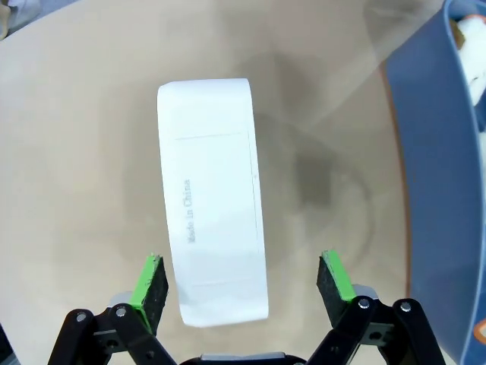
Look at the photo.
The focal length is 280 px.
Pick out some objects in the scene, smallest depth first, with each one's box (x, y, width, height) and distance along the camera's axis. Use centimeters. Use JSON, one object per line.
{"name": "white rectangular box", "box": [157, 79, 111, 248], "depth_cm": 12.5}
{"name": "blue storage bin", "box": [386, 0, 100, 365], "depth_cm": 14.1}

